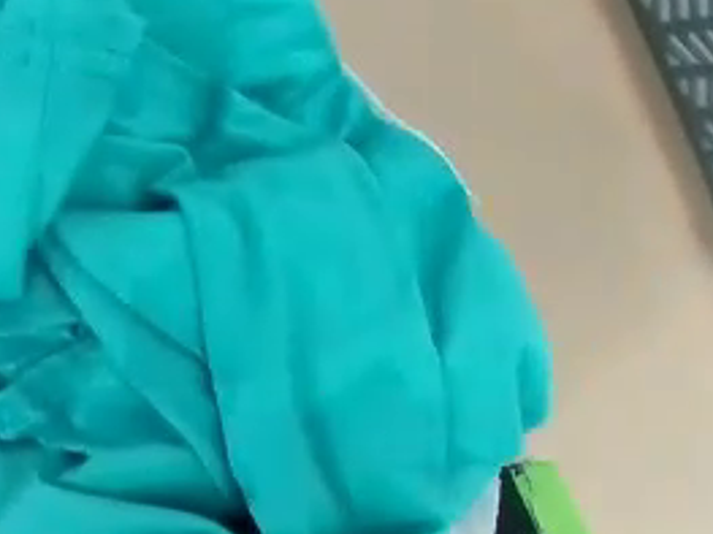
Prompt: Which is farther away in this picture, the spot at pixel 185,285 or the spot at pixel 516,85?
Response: the spot at pixel 516,85

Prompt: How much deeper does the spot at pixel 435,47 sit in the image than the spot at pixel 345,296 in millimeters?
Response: approx. 140 millimetres

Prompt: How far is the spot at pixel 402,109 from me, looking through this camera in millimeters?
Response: approx. 333 millimetres

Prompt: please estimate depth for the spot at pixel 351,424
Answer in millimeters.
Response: approx. 195 millimetres

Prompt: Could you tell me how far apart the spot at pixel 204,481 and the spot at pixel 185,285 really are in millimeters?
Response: approx. 40 millimetres

